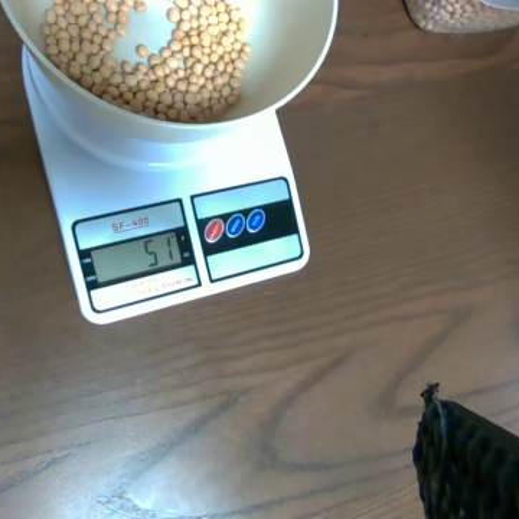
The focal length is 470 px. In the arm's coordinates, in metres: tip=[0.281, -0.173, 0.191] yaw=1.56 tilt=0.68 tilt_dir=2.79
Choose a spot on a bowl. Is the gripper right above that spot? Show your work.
Bowl: at (291, 23)
Going straight down, the gripper lands at: (108, 370)
Error right in the picture: about 0.082 m
Error up in the picture: about 0.190 m
Picture right, in the arm's axes = (cos(yaw), sin(yaw)) = (cos(1.56), sin(1.56)) = (0.011, 1.000)
Picture up, in the arm's axes = (-sin(yaw), cos(yaw)) = (-1.000, 0.011)
Move = error right * picture right + error up * picture up = 0.082 * (0.011, 1.000) + 0.190 * (-1.000, 0.011) = (-0.189, 0.084) m
Goal = tip + move = (0.281, -0.173) + (-0.189, 0.084) = (0.092, -0.089) m
Distance to move = sqrt((-0.189)^2 + 0.084^2) = 0.207 m
Lined up (within 0.02 m)? 0.207 >= 0.02, so no
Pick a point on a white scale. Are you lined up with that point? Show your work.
White scale: at (180, 215)
Going straight down, the gripper lands at: (108, 370)
Error right in the picture: about 0.037 m
Error up in the picture: about 0.093 m
Picture right, in the arm's axes = (cos(yaw), sin(yaw)) = (cos(1.56), sin(1.56)) = (0.011, 1.000)
Picture up, in the arm's axes = (-sin(yaw), cos(yaw)) = (-1.000, 0.011)
Move = error right * picture right + error up * picture up = 0.037 * (0.011, 1.000) + 0.093 * (-1.000, 0.011) = (-0.093, 0.038) m
Goal = tip + move = (0.281, -0.173) + (-0.093, 0.038) = (0.188, -0.135) m
Distance to move = sqrt((-0.093)^2 + 0.038^2) = 0.100 m
Lined up (within 0.02 m)? 0.100 >= 0.02, so no
